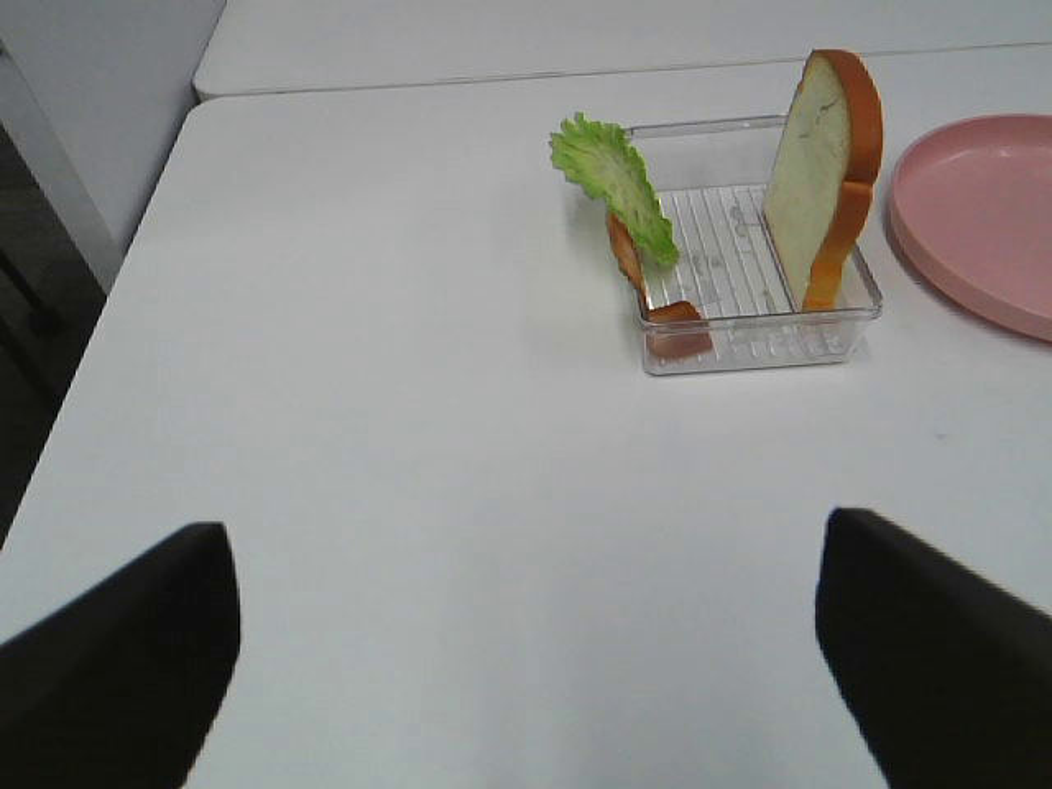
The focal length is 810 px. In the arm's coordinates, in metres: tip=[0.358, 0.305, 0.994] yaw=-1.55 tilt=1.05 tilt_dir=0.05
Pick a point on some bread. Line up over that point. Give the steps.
Bread: at (827, 163)
Spot straight below the gripper: below the picture
Gap right in the picture ≈ 0.165 m
Gap up in the picture ≈ 0.315 m
Picture right, in the arm's axes = (cos(yaw), sin(yaw)) = (cos(-1.55), sin(-1.55)) = (0.021, -1.000)
Picture up, in the arm's axes = (-sin(yaw), cos(yaw)) = (1.000, 0.021)
Move = gap right × picture right + gap up × picture up = 0.165 × (0.021, -1.000) + 0.315 × (1.000, 0.021) = (0.318, -0.158) m
Goal = tip + move = (0.358, 0.305) + (0.318, -0.158) = (0.676, 0.147) m
Length of the move = √(0.318² + (-0.158)²) = 0.355 m
Lined up already (within 0.02 m)? 0.355 ≥ 0.02, so no
